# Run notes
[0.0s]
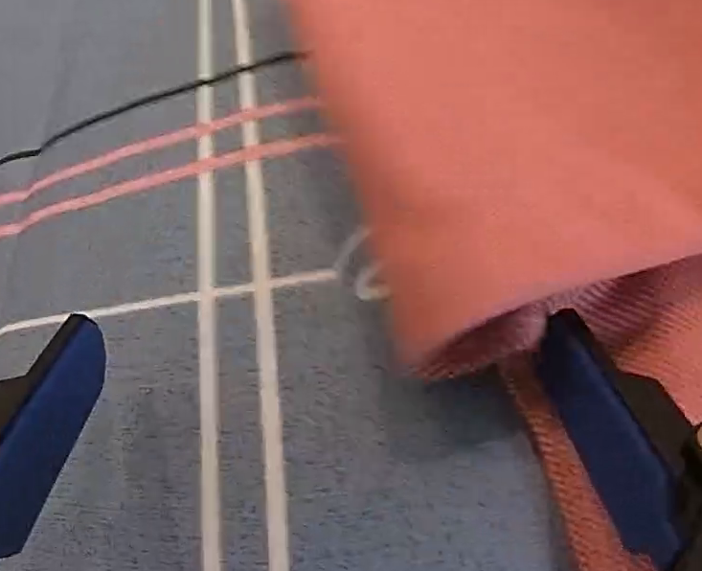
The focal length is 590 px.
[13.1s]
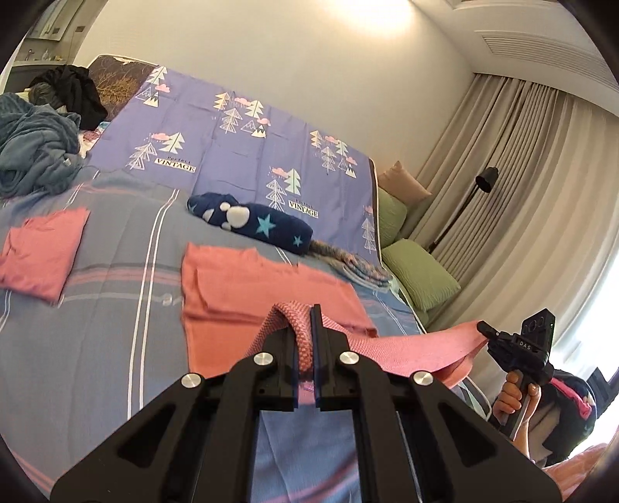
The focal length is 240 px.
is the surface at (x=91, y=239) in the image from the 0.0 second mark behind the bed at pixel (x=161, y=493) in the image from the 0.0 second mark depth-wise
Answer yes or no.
Yes.

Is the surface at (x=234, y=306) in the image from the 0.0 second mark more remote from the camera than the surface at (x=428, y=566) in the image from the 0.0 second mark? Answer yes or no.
Yes.

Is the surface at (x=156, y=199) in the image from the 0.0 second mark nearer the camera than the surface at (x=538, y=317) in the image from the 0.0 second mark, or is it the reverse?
surface at (x=538, y=317) in the image from the 0.0 second mark

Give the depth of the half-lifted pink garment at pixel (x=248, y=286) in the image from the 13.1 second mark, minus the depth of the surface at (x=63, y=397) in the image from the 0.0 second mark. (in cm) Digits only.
30.2

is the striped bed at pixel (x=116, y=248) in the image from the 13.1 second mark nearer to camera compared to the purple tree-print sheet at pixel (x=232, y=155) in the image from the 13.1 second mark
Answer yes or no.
Yes.

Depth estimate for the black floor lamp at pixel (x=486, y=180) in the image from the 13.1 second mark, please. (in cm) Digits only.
103.5

